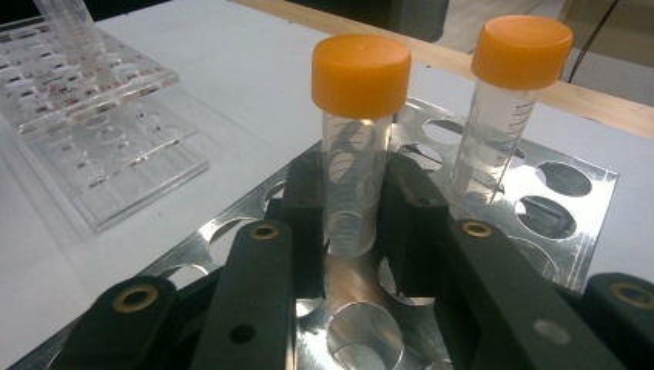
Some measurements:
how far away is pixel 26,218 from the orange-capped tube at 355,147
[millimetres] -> 236 mm
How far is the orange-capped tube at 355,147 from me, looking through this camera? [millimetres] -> 71 mm
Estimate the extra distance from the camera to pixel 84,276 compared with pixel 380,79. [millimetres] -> 118 mm
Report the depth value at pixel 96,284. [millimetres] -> 175 mm
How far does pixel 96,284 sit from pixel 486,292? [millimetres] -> 193 mm
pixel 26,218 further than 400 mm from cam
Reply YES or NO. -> NO
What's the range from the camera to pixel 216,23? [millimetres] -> 431 mm
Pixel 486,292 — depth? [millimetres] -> 55 mm
